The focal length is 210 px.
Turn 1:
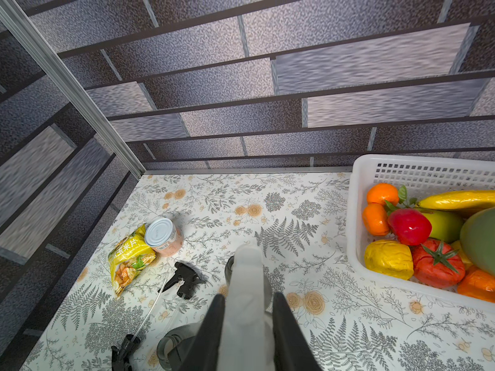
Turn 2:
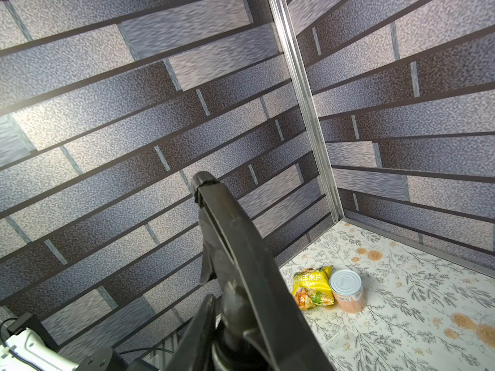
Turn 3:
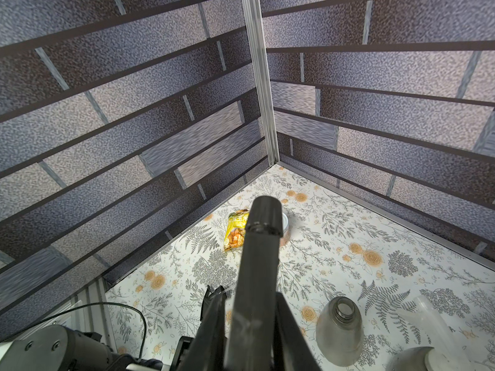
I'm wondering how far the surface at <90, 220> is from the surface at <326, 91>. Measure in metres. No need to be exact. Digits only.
0.71
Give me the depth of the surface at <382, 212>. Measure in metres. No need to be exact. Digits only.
0.61
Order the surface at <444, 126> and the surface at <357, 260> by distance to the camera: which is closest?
surface at <444, 126>
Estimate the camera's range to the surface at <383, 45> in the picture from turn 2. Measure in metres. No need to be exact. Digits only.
0.48
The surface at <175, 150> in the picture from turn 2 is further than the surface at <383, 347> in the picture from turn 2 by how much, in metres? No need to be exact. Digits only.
0.16
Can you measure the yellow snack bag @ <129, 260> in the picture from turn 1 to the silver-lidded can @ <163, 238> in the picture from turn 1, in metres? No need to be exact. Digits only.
0.10
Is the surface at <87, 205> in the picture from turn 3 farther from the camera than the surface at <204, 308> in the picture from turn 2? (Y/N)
Y
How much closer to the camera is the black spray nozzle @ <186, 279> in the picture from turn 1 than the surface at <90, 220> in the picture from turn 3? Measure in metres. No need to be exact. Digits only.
0.08
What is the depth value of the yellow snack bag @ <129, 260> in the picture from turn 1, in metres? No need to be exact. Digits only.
0.50
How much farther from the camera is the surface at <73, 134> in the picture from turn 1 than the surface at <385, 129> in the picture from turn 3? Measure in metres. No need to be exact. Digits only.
0.09
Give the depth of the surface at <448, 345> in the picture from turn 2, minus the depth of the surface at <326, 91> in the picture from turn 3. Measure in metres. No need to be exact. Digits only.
-0.19
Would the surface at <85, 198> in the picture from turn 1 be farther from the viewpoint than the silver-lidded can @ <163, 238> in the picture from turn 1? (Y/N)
Y
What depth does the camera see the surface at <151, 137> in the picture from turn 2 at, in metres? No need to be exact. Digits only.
0.56
